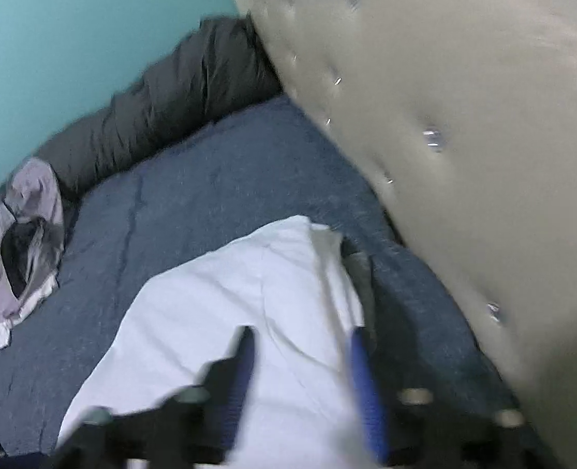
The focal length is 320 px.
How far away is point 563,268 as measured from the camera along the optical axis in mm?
116

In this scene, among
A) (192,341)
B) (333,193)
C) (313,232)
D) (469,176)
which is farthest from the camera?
(333,193)

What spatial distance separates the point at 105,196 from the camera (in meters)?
0.734

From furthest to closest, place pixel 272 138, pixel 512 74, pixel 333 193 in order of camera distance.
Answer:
pixel 272 138, pixel 333 193, pixel 512 74

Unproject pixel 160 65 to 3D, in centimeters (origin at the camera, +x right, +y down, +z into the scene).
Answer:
(-32.5, -43.0, 68.4)

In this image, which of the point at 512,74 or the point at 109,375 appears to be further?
the point at 109,375

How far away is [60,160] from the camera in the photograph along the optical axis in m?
0.745

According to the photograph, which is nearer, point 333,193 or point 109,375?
point 109,375

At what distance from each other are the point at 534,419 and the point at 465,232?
0.162 m

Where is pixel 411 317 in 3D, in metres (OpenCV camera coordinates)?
(0.109, 0.072, 0.262)

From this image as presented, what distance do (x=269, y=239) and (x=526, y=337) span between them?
22.1 centimetres

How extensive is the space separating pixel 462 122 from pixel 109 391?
1.049ft

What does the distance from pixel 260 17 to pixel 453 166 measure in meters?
0.607

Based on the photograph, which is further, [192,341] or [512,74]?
[192,341]

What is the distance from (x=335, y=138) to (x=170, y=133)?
1.483 feet

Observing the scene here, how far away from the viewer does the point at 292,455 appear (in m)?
0.134

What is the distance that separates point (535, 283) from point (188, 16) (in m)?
1.117

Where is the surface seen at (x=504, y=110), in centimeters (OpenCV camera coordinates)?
(10.5, -6.4, 12.3)

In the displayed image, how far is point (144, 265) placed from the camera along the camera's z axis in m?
0.488

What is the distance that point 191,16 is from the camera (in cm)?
83.5

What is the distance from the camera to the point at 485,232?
185mm

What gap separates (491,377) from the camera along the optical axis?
199 millimetres

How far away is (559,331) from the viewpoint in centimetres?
12.7
